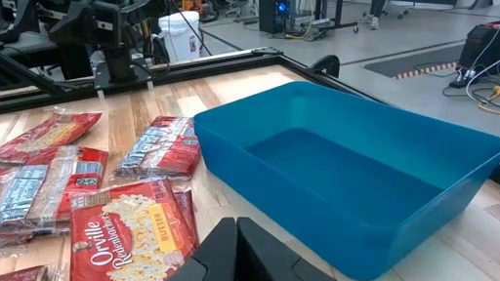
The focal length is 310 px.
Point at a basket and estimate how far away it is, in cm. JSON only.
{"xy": [358, 185], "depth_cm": 34.1}
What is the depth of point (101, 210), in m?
0.306
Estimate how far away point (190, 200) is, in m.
0.334
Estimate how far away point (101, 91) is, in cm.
69.2
